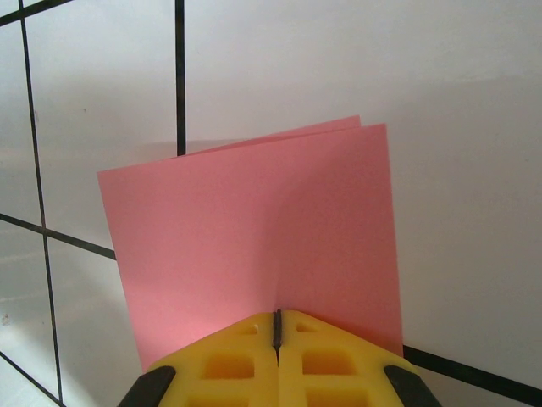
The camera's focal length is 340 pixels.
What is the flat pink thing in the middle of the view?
Pink paper, folded or stacked.

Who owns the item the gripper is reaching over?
The photo can't tell me that.

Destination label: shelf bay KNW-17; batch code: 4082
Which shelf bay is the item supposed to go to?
It should go to shelf bay KNW-17.

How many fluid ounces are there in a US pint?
16 fluid ounces.

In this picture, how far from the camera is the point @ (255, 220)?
9.3 centimeters

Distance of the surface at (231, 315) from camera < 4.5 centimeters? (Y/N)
N

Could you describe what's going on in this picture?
A yellow gripper with black parts is positioned over some pink paper. The paper rests on a shiny, pale tiled surface with dark lines between the tiles, and soft shadows fall across it.

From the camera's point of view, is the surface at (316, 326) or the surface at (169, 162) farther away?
the surface at (169, 162)

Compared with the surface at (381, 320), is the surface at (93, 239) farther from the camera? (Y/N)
Y

